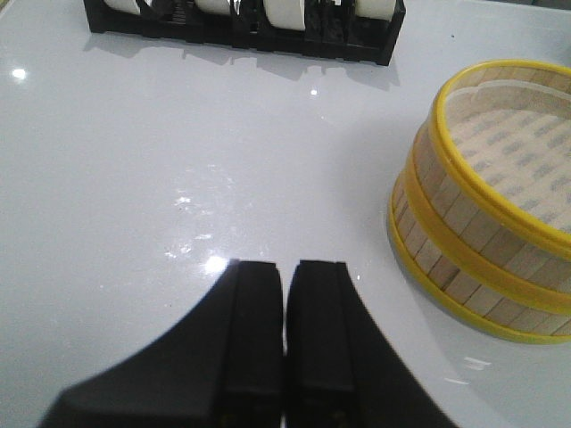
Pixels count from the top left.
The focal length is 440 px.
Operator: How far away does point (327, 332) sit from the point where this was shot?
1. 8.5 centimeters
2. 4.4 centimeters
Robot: 1. 8.5 centimeters
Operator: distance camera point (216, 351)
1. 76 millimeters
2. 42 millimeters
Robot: 1. 76 millimeters
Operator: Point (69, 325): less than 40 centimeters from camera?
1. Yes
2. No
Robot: 1. Yes
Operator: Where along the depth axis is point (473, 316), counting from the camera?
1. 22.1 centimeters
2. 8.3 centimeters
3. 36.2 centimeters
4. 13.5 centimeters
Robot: 3. 36.2 centimeters
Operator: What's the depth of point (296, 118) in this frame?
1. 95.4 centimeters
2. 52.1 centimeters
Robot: 2. 52.1 centimeters
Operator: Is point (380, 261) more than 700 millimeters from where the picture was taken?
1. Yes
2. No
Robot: 2. No
